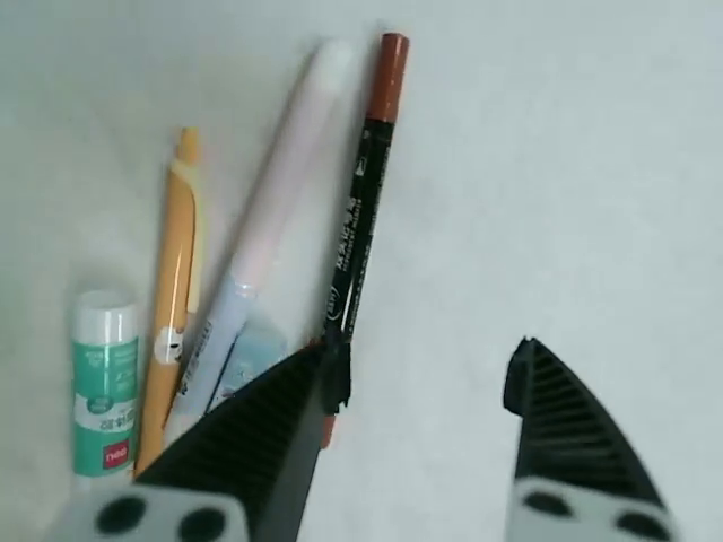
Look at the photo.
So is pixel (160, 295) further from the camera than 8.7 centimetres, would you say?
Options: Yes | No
Yes
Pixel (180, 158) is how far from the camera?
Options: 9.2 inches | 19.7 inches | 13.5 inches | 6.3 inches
6.3 inches
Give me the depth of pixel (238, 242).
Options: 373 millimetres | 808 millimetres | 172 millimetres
172 millimetres
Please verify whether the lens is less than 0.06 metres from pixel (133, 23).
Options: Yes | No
No
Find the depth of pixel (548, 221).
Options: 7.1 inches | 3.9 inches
7.1 inches
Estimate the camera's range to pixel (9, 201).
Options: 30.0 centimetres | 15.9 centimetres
15.9 centimetres
